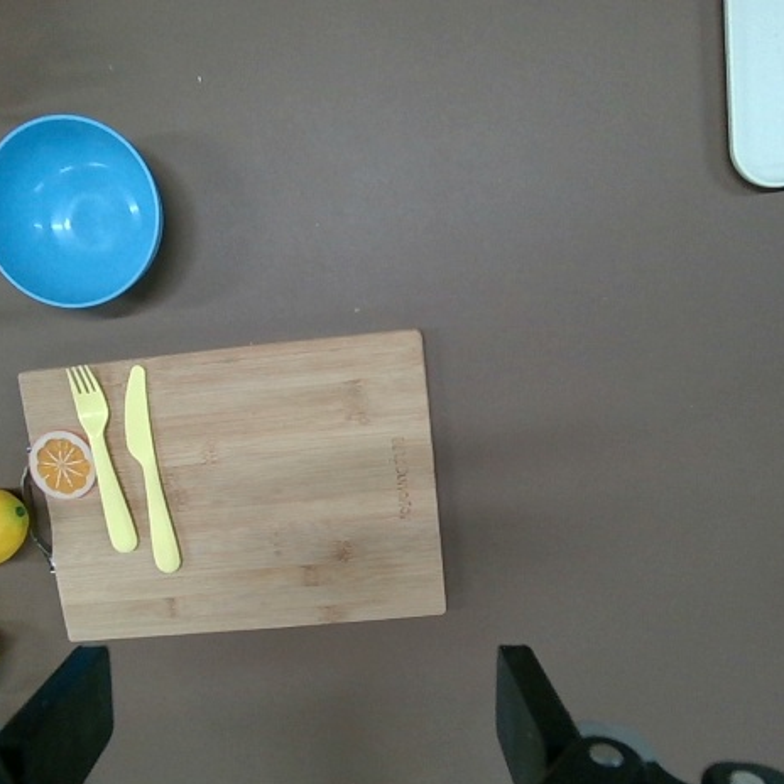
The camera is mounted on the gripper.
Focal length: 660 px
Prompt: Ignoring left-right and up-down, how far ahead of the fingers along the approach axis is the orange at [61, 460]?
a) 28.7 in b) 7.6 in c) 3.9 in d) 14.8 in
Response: d

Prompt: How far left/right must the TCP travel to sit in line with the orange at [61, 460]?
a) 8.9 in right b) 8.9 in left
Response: b

